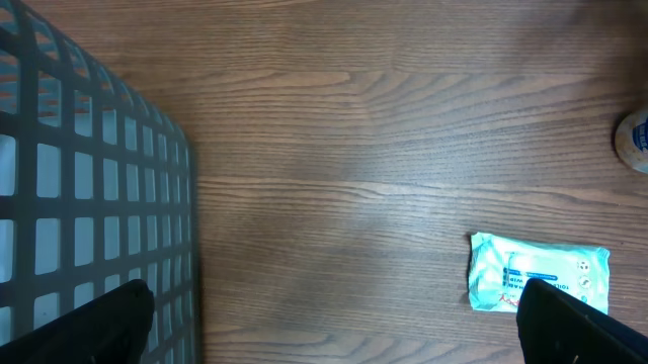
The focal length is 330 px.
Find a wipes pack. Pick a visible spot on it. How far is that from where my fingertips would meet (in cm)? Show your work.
Where the fingertips would meet: pixel (322, 299), depth ≈ 9.5 cm
Wipes pack: pixel (509, 261), depth ≈ 31.3 cm
Forward = object depth - fingertip depth = 31.3 - 9.5 = 21.8 cm
Right of the fingertips ≈ 17.7 cm
Down from the fingertips ≈ 4.1 cm
Straight-line distance = √(forward² + right² + down²) = √(21.8² + 17.7² + 4.1²) = 28.4 cm
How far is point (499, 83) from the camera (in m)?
0.35
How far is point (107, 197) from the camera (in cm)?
20.2
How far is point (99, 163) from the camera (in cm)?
19.7
